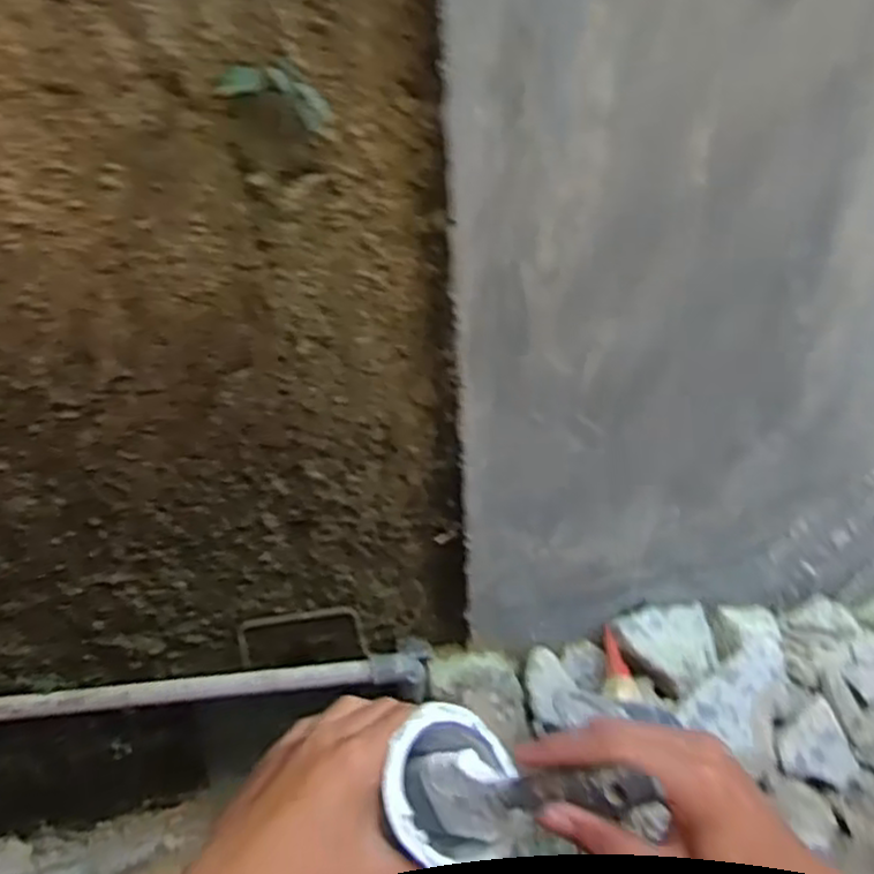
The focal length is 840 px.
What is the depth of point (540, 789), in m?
0.452
